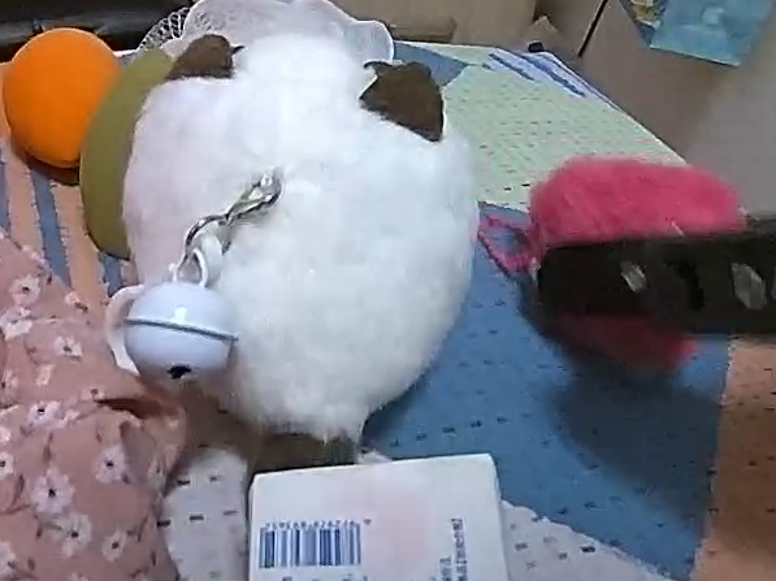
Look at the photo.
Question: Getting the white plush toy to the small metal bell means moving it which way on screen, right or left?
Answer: Left.

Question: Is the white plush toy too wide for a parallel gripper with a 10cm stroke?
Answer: No.

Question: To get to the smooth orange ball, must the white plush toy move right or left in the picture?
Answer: Left.

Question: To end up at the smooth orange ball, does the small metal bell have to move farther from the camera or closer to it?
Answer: Farther.

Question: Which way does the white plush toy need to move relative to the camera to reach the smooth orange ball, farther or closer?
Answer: Farther.

